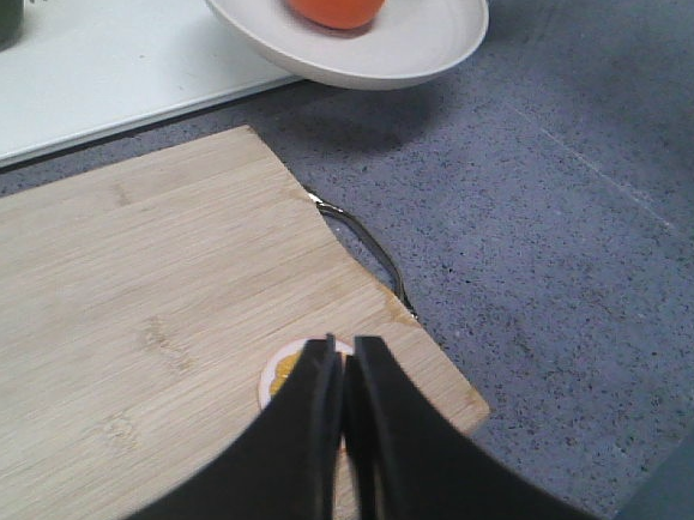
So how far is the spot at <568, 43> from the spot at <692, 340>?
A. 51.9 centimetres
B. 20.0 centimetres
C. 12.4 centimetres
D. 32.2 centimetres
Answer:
D. 32.2 centimetres
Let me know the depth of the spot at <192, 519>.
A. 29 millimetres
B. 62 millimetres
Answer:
B. 62 millimetres
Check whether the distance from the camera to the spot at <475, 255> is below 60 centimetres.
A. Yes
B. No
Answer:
A. Yes
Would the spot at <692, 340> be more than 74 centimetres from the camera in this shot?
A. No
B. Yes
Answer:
A. No
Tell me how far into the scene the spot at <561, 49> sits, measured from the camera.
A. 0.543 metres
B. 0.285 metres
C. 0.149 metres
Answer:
A. 0.543 metres
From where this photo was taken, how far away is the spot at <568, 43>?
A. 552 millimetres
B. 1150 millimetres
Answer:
A. 552 millimetres
